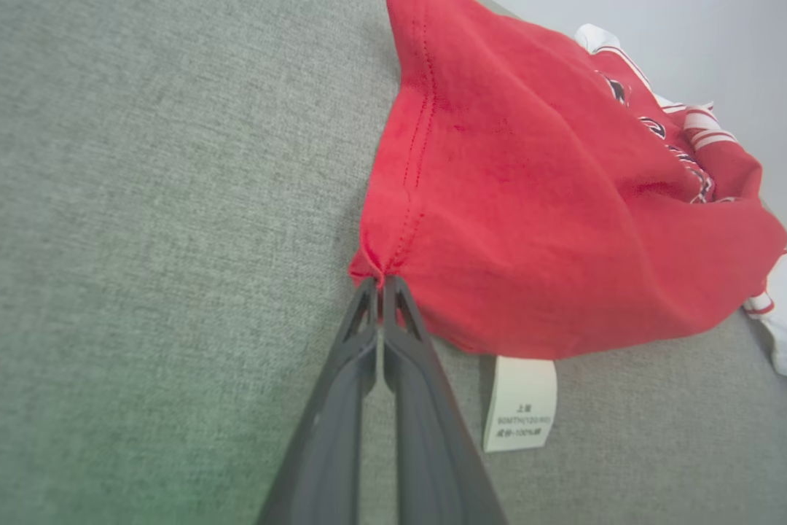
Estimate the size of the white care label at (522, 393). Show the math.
Real size ≈ 3.1 cm
Endpoints: (517, 449), (526, 359)
Size in the image = √((526 − 517)² + (449 − 359)²) = 90 px
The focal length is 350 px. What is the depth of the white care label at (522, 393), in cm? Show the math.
Distance from the camera = focal length × real size ÷ size in the image = 350 × 3.1 ÷ 90 = 12.1 cm
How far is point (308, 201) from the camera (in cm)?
11.8
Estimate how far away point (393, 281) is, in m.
0.104
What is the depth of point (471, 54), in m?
0.145
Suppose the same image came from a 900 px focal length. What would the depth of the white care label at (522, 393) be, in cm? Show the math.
Distance from the camera = focal length × real size ÷ size in the image = 900 × 3.1 ÷ 90 = 31.0 cm
